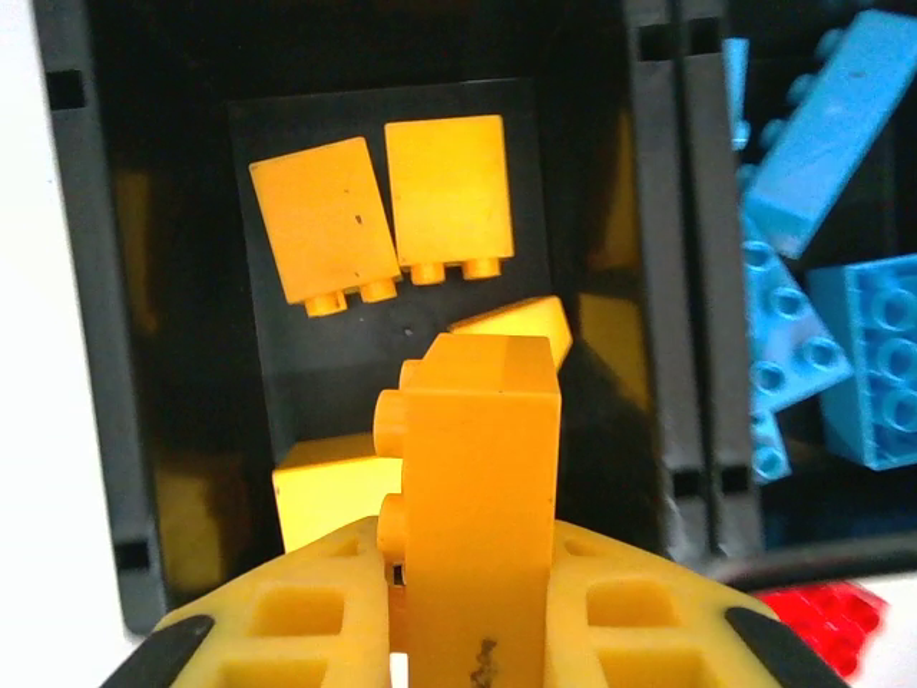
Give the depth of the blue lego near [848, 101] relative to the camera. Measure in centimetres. 15.7 cm
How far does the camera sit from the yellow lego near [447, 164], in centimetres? 15.2 cm
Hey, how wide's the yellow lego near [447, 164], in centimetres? 3.1 cm
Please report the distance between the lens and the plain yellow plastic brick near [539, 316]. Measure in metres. 0.156 m
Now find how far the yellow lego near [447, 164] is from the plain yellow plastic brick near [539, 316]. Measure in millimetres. 48 mm
